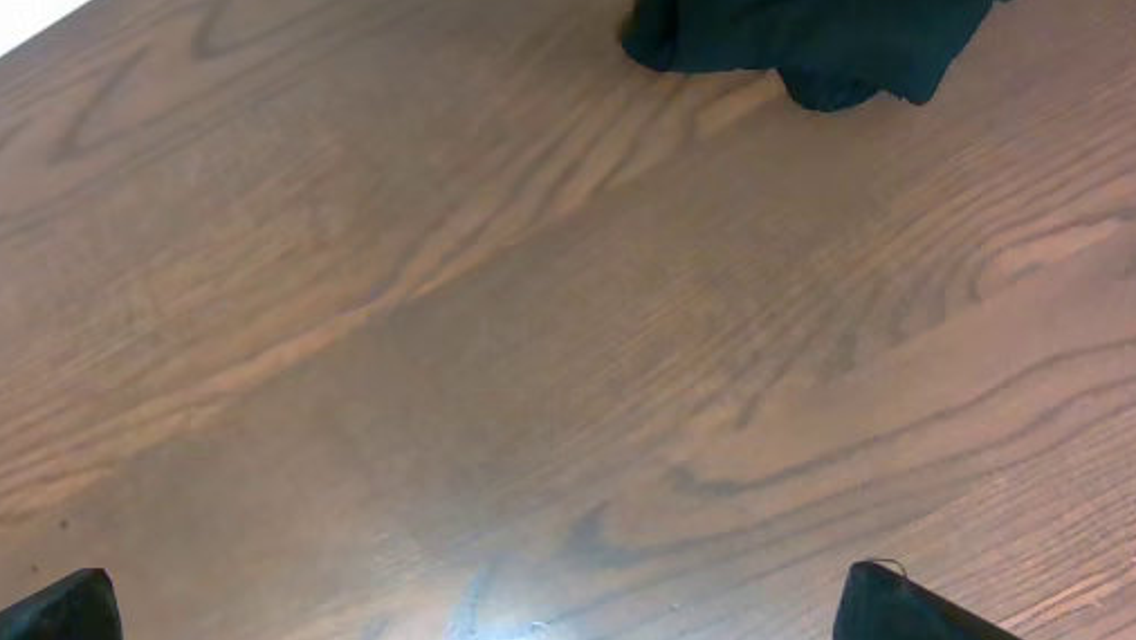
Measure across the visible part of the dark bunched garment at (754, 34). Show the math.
Physical span ≈ 20.7 cm
Opposite edges: (623, 34), (973, 34)
Span in the image = 973 − 623 = 350 px
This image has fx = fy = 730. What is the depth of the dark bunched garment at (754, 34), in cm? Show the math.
Distance from the camera = focal length × physical span / span in the image = 730 × 20.7 / 350 = 43.2 cm
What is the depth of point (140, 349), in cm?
53.6
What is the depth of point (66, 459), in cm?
53.4
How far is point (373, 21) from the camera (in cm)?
53.9
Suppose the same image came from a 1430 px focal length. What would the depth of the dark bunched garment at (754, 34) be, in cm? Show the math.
Distance from the camera = focal length × physical span / span in the image = 1430 × 20.7 / 350 = 84.6 cm
